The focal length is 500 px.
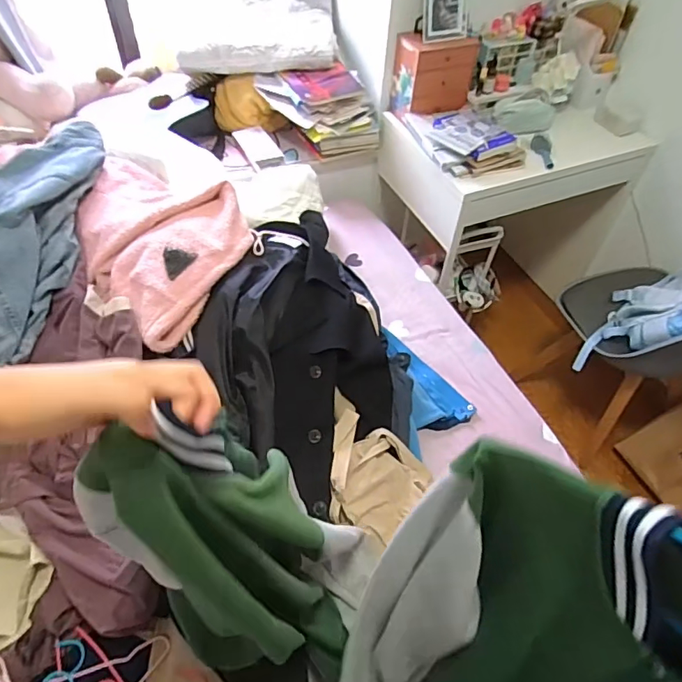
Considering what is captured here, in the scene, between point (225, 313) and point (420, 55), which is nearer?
point (225, 313)

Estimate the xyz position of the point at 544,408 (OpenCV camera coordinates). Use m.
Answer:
(0.713, 0.239, 1.793)

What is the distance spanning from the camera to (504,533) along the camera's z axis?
46.7cm

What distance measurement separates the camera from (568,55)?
5.185 feet

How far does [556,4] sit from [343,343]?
1349 mm

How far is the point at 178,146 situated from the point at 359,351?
891 millimetres

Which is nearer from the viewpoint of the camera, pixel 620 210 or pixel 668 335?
pixel 668 335

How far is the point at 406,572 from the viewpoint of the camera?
556mm

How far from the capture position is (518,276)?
2.136m

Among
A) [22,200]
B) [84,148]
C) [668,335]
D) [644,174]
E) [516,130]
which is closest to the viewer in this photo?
[22,200]

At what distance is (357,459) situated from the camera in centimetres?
101.7

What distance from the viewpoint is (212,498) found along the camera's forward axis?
37.5 centimetres

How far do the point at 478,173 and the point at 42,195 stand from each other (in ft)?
3.552

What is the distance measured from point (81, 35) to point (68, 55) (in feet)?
0.275

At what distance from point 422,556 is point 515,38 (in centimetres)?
169.0

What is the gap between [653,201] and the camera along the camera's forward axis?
173.9 centimetres

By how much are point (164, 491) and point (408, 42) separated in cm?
152.3

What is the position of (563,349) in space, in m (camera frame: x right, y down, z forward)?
(0.719, 0.026, 1.652)

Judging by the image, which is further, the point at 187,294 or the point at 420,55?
the point at 420,55

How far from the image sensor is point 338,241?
157.3cm

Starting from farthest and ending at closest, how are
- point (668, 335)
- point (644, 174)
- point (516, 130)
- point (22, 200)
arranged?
point (644, 174), point (516, 130), point (668, 335), point (22, 200)

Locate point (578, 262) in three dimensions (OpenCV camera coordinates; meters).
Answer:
(0.966, -0.320, 2.071)

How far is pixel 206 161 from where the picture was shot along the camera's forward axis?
4.857ft
